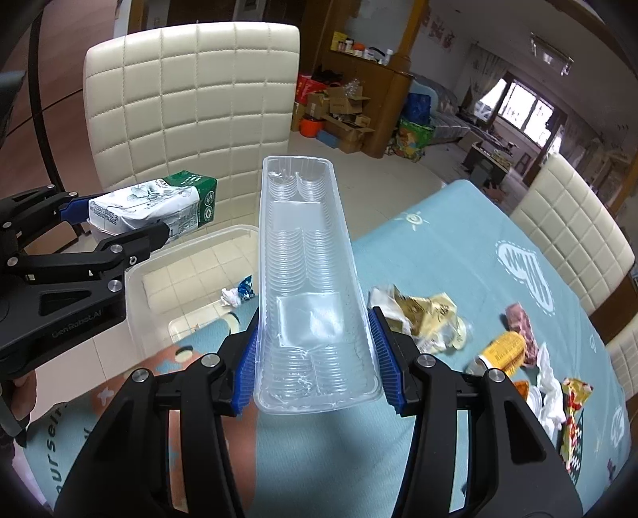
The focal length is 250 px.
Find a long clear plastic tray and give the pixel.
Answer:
(306, 279)

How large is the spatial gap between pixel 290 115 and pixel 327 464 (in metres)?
0.529

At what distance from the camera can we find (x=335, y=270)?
140 millimetres

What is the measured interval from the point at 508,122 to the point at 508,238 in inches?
226.08

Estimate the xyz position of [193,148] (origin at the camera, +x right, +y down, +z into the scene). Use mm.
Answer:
(-224, -193, 371)

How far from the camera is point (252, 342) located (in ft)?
0.296

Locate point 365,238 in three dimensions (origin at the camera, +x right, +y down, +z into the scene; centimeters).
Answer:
(5.0, -1.8, 26.1)

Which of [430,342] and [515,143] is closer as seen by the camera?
[430,342]

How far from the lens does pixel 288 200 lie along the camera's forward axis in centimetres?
17.0

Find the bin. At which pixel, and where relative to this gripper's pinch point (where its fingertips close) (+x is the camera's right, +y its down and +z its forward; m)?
[191,275], offset (-0.293, 0.009, 0.383)

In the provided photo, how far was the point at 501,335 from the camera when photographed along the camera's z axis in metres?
0.192

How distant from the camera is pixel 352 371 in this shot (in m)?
0.107

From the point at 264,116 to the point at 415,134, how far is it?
2.217 m

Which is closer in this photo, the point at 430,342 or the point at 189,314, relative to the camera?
the point at 430,342

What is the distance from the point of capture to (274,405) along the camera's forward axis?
88 mm

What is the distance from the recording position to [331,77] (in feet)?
6.004

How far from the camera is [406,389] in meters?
0.064

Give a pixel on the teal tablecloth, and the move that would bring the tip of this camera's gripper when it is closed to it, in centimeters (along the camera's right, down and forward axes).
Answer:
(458, 246), offset (18.1, -4.8, 15.5)

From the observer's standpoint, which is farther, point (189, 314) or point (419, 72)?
point (419, 72)

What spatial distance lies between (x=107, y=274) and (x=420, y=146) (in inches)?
105.40
